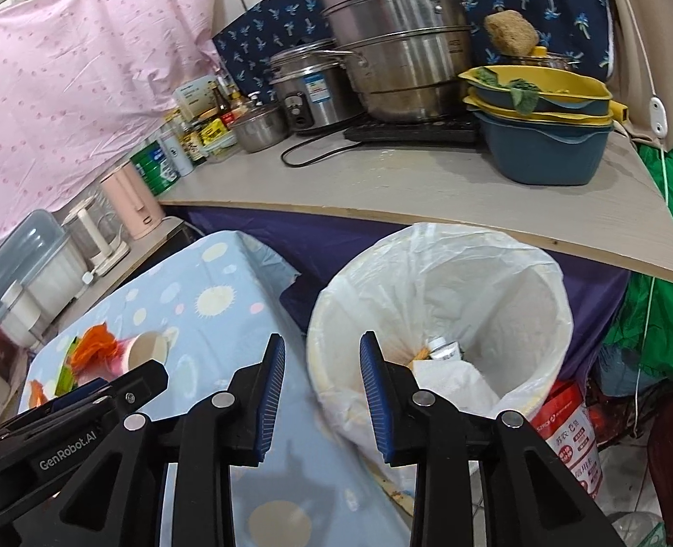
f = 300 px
[request] Which is further into the scene, the point at (358, 241) or the bin at (441, 312)? Return JSON.
[reply] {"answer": "point at (358, 241)"}
[request] how far apart the point at (494, 118) and the point at (430, 393)
I need it in inches. Return JSON.
[reply] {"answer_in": 14.0}
[request] What distance separates the point at (176, 168) from the bin at (441, 312) in inches? Return JSON.
[reply] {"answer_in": 40.1}
[request] Along the viewing direction, how far away is the point at (546, 212) in inches? Return JSON.
[reply] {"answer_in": 11.4}
[request] So how far away from us is the point at (460, 86) in this picture in inches? Return JSON.
[reply] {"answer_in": 17.1}
[request] depth from camera for the point at (430, 393)
I need it in inches. Return JSON.
[reply] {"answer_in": 3.2}
[request] From the camera's viewpoint, is the point at (494, 118) closer in than the point at (376, 381)? Return JSON.
[reply] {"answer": false}
[request] The point at (460, 86) from the point at (546, 212), distance in inches? Return JSON.
[reply] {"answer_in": 11.9}
